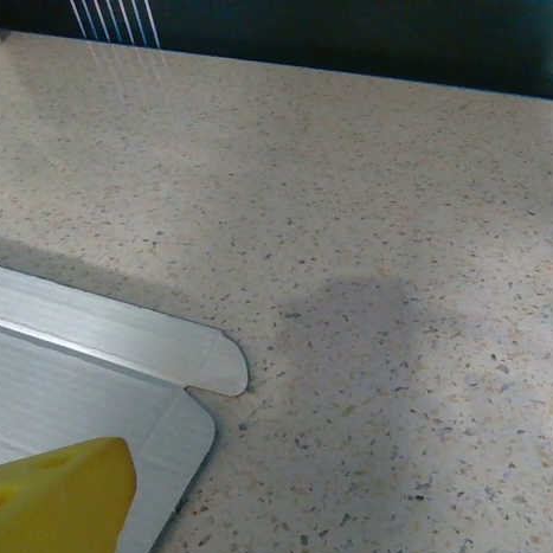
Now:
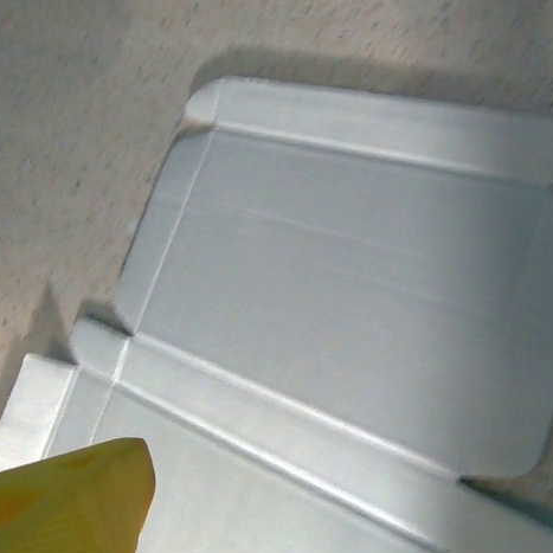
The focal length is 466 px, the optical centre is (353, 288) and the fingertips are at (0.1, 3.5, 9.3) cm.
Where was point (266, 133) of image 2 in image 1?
out of view
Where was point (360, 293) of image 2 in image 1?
out of view
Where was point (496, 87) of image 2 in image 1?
[173, 298]
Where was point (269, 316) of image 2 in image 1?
out of view
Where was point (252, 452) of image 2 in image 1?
out of view
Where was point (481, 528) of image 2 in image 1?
out of view
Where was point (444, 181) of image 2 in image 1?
[87, 369]
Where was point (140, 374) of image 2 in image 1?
out of view
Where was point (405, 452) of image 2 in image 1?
out of view
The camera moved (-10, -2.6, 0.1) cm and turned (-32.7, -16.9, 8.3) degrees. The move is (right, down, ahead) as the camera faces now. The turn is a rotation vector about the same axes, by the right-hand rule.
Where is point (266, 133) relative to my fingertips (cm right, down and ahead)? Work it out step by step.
Match in image 1: out of view, so can't triangulate
Depth ≈ 26.4 cm
Right of the camera = (x - centre x) × depth / focal length = (266 - 353) × 26.4 / 466 = -4.9 cm
Down from the camera = (y - centre y) × depth / focal length = (133 - 288) × 26.4 / 466 = -8.8 cm
From the fingertips = (right, down, depth) - fingertips = (-4.9, -8.8, 26.4) - (0.1, 3.5, 9.3) = (-5.0, -12.3, 17.1) cm
Between the fingers? no
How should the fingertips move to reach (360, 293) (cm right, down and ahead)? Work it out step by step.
Match in image 1: out of view, so can't triangulate
Depth ≈ 22.5 cm
Right of the camera = (x - centre x) × depth / focal length = (360 - 353) × 22.5 / 466 = 0.3 cm
Down from the camera = (y - centre y) × depth / focal length = (293 - 288) × 22.5 / 466 = 0.2 cm
From the fingertips = (right, down, depth) - fingertips = (0.3, 0.2, 22.5) - (0.1, 3.5, 9.3) = (0.2, -3.3, 13.2) cm
Between the fingers? no
